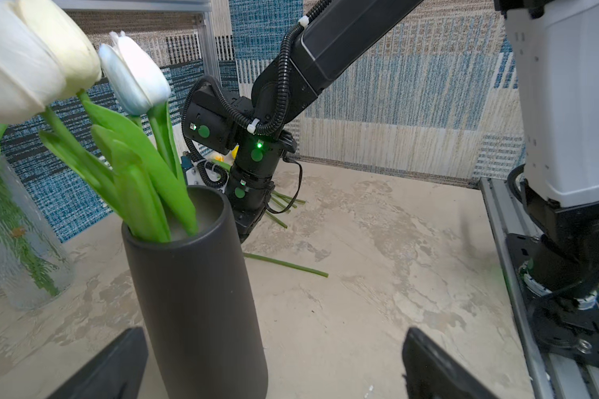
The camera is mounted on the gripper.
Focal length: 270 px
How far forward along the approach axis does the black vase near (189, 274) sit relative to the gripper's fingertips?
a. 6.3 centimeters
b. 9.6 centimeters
a.
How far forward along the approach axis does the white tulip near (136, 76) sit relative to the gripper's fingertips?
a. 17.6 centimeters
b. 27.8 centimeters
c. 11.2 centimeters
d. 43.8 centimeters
c.
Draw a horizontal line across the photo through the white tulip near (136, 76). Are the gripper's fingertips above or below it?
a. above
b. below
b.
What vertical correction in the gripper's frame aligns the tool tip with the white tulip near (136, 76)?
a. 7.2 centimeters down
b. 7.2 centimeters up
b.
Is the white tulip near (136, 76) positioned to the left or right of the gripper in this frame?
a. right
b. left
b.
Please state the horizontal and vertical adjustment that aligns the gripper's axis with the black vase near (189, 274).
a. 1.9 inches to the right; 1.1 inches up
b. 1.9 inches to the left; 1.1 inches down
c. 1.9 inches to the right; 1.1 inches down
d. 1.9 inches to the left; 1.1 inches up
b.
